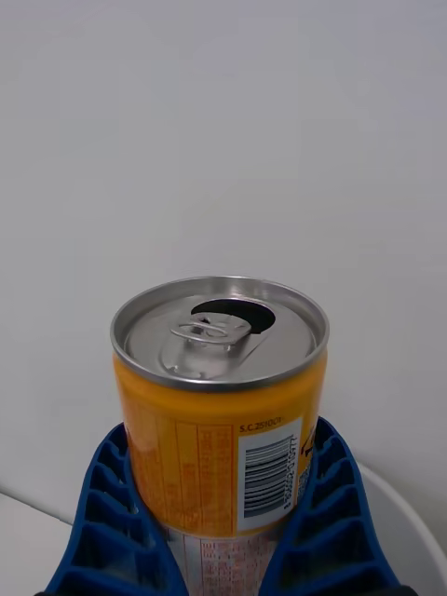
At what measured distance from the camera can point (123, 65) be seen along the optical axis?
221 millimetres

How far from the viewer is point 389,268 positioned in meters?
0.210

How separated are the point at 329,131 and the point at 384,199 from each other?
1.85 inches

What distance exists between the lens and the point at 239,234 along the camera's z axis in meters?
0.239

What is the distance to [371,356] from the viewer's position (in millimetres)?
237

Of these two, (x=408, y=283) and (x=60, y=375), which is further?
(x=60, y=375)

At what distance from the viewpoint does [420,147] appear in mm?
181

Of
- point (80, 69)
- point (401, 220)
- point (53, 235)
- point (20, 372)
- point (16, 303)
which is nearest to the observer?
point (401, 220)

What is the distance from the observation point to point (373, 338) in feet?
0.758

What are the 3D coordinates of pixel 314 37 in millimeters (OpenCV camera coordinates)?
(46, -129, 179)

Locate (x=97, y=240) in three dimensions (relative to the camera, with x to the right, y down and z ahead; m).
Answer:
(-0.098, -0.046, 0.286)

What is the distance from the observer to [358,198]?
0.661ft

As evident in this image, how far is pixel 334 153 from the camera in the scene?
19.7cm

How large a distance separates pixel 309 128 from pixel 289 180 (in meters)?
0.029

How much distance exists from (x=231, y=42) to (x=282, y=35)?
2.8 centimetres

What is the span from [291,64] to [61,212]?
0.198 meters

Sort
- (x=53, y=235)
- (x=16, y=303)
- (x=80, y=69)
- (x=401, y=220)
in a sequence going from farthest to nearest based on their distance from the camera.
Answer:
(x=16, y=303) > (x=53, y=235) > (x=80, y=69) > (x=401, y=220)

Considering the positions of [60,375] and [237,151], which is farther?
[60,375]

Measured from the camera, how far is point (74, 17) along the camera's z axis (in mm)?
220

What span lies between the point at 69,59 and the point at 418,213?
0.234 metres

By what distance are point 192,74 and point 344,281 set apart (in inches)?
5.94

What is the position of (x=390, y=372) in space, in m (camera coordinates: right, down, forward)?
(0.109, 0.047, 0.236)

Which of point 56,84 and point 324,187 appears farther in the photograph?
point 56,84
